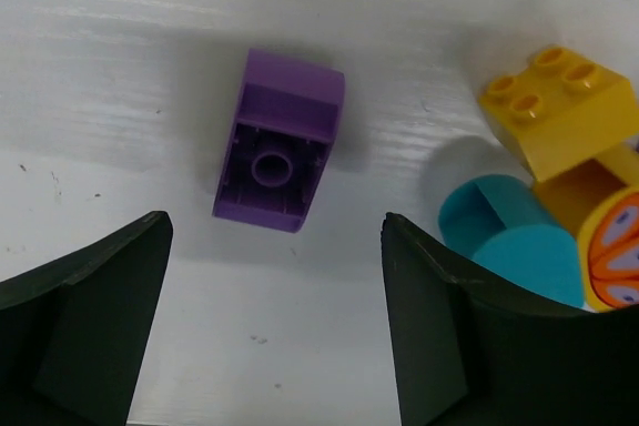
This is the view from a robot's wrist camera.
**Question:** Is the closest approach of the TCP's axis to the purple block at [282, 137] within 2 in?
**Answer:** Yes

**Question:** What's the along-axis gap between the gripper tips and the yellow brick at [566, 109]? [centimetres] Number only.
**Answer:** 1

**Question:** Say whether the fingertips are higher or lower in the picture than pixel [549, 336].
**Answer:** Higher

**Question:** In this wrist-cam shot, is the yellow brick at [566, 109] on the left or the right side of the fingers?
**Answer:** right

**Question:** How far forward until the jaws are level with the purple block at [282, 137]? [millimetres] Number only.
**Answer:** 15

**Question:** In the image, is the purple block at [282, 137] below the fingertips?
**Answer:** No

